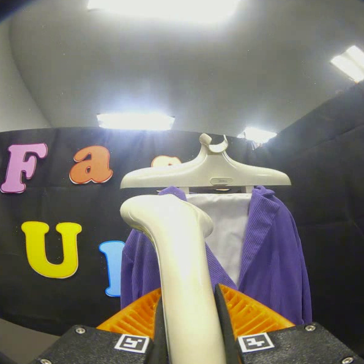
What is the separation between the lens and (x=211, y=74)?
205.9cm

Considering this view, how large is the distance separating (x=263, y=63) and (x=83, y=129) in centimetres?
205.9

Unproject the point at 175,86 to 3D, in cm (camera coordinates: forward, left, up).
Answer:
(228.0, 10.3, 139.5)

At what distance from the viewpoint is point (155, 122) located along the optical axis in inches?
113.90

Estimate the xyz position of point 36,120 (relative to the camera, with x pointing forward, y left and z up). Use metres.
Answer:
(1.990, 1.906, 0.980)

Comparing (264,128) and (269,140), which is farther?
(264,128)

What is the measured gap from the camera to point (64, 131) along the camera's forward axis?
97.3 cm

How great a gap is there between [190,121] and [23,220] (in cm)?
280.4

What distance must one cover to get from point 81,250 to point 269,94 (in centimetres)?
286.2

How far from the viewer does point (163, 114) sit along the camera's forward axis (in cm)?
285.5

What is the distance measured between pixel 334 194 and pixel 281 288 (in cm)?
57.5

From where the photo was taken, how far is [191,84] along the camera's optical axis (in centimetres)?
223.7

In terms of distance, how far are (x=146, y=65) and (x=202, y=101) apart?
39.32 inches

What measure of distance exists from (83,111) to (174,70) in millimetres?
1464

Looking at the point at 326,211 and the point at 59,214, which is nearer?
the point at 326,211

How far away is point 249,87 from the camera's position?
2.249 meters

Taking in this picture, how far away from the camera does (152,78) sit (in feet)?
6.946

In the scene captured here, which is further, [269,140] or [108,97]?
[108,97]

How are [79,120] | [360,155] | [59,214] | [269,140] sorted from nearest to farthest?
[360,155]
[59,214]
[269,140]
[79,120]

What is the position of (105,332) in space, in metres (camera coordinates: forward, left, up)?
(0.058, 0.036, -0.074)

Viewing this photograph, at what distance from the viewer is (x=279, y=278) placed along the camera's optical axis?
302mm

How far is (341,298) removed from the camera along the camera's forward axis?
44.4cm

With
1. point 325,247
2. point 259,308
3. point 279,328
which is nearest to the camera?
point 279,328
